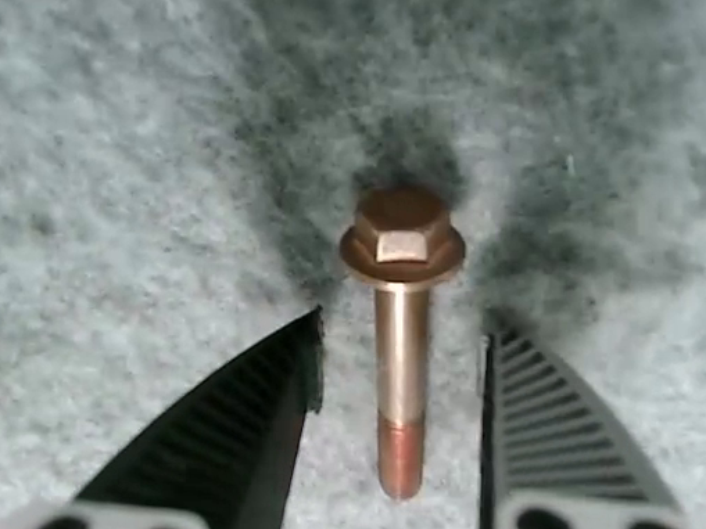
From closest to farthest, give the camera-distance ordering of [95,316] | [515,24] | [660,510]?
1. [660,510]
2. [515,24]
3. [95,316]

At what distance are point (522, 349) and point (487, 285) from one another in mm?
15

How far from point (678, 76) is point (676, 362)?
0.06m

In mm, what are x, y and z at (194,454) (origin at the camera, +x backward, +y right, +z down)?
(-94, -23, 28)

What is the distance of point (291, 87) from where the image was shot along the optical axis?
0.11 meters

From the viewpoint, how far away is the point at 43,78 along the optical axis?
0.12 m

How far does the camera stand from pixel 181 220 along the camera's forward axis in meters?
0.13

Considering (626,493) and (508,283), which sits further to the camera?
(508,283)

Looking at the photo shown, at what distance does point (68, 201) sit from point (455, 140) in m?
0.08

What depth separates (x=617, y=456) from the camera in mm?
89

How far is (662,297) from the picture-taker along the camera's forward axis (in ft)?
0.40

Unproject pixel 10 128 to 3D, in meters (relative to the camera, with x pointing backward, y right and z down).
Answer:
(-0.126, -0.070, -0.028)

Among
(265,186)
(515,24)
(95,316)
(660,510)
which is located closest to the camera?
(660,510)

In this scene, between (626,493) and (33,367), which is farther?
(33,367)

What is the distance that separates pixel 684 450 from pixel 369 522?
0.253 ft

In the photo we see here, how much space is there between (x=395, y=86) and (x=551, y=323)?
0.06 meters

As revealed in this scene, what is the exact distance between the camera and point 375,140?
11.7cm

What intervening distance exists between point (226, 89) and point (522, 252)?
0.212 ft

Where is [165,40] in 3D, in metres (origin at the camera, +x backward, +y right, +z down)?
(-0.113, -0.034, -0.041)

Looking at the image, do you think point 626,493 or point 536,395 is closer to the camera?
point 626,493

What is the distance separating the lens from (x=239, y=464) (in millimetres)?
94

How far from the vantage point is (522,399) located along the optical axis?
104 millimetres

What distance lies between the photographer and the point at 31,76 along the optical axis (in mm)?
120
